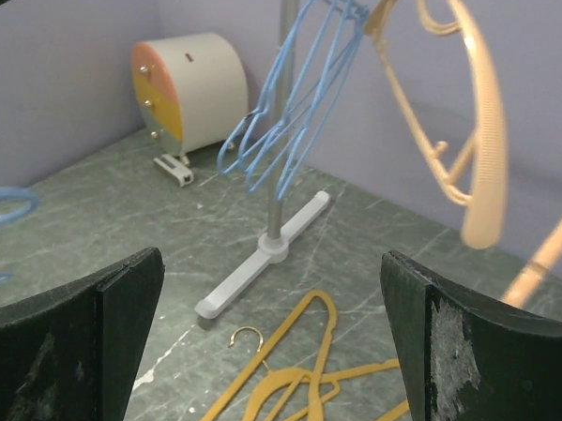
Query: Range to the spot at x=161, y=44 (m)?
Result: 0.741 m
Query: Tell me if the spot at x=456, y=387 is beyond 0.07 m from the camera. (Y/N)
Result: Y
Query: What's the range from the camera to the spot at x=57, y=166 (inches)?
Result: 33.5 in
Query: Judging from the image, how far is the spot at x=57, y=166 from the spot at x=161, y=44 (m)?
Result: 0.377 m
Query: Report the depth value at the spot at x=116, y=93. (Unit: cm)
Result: 90.0 cm
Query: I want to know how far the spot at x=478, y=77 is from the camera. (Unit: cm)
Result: 25.5 cm
